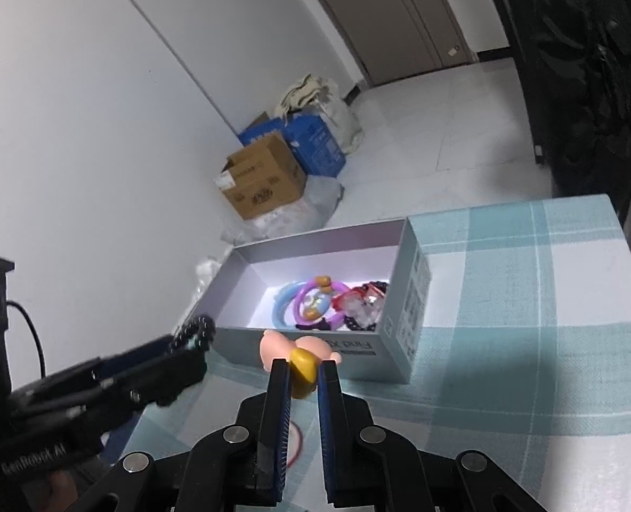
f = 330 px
- larger camera distance the spot at pixel (417, 408) or the small doll charm at (296, 353): The spot at pixel (417, 408)
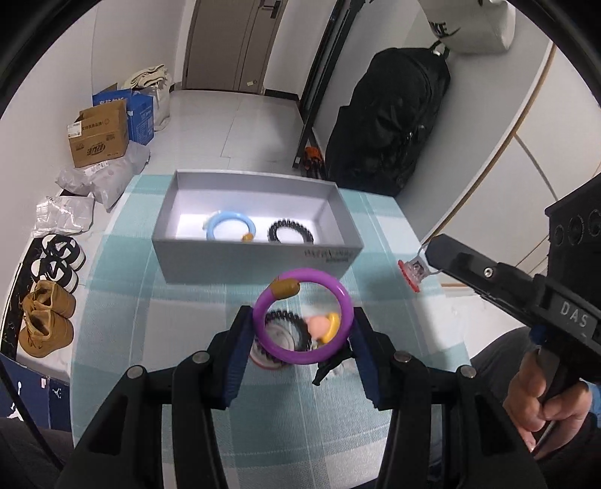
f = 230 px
- larger camera distance the red-rimmed badge at (412, 275) or the spot at pixel (302, 418): The spot at pixel (302, 418)
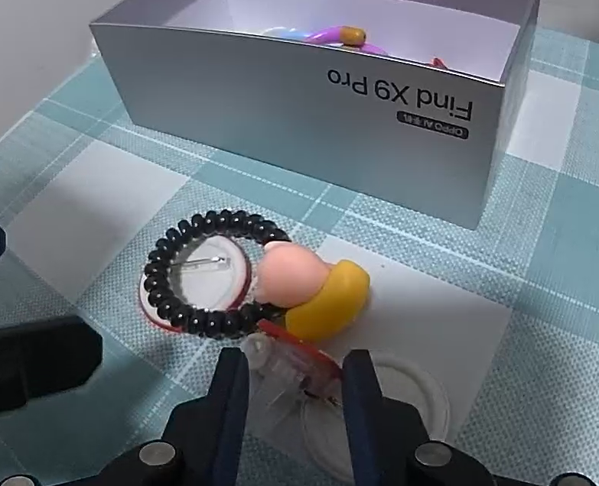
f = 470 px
- larger camera distance the spot at pixel (281, 413) or the spot at pixel (184, 259): The spot at pixel (184, 259)
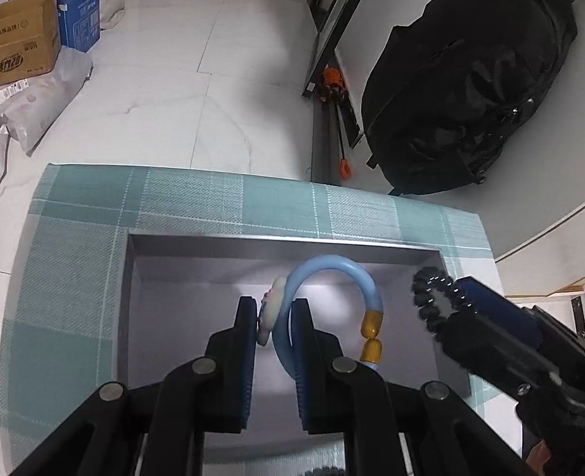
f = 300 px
- larger camera distance the spot at pixel (193, 382) or the grey tray at (271, 241): The grey tray at (271, 241)
